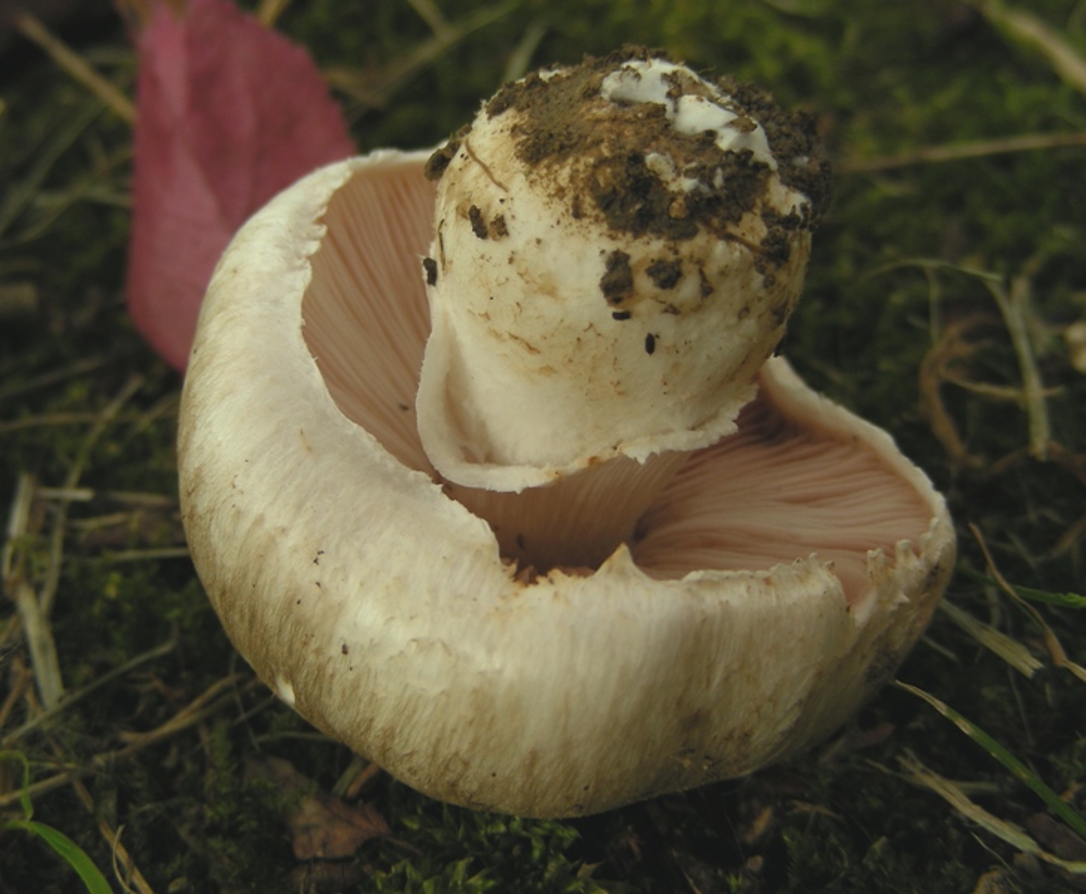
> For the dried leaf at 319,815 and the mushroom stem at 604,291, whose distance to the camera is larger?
The dried leaf
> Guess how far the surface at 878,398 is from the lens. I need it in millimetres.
242 mm
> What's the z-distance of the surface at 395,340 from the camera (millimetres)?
199 mm
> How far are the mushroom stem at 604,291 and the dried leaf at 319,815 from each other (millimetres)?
80 mm
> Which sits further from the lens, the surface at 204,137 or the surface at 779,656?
The surface at 204,137
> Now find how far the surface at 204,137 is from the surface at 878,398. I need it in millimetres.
113 mm
